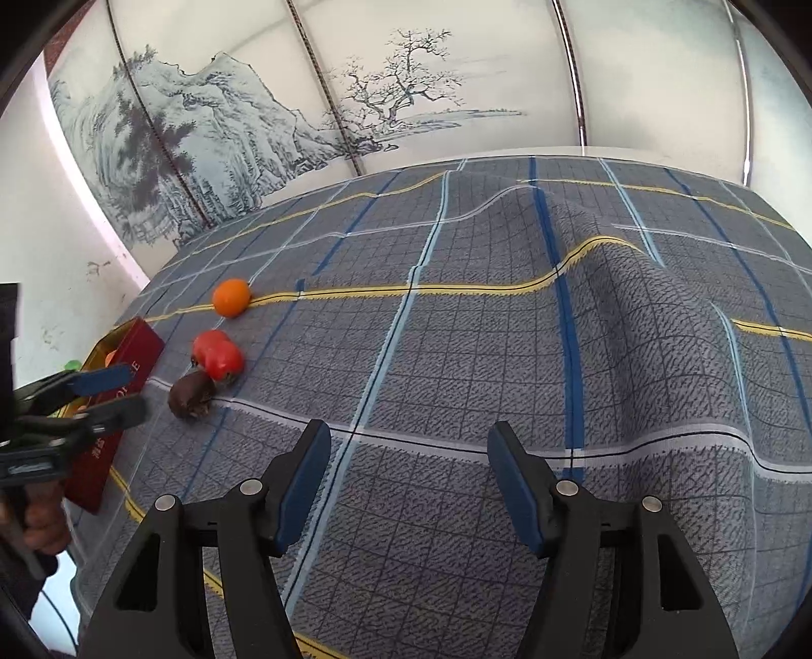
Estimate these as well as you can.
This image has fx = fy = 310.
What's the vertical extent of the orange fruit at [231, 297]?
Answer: about 3.0 centimetres
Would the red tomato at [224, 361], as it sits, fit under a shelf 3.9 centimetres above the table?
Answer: yep
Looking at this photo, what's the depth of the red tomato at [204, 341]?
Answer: about 21.3 centimetres
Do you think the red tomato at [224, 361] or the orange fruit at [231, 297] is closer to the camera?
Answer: the red tomato
